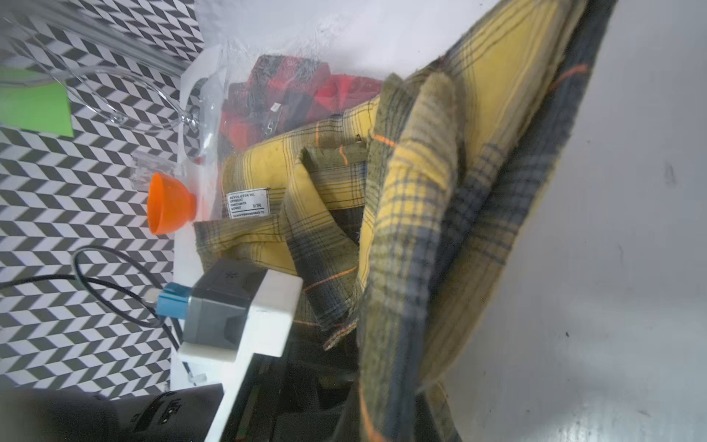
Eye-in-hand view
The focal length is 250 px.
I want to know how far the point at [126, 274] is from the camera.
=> Around 549 millimetres
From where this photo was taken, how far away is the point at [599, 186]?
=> Around 126 millimetres
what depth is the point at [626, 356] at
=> Around 118 millimetres
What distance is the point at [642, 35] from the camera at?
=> Around 119 millimetres
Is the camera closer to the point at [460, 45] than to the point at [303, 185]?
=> Yes
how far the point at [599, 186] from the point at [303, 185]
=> Around 169 millimetres
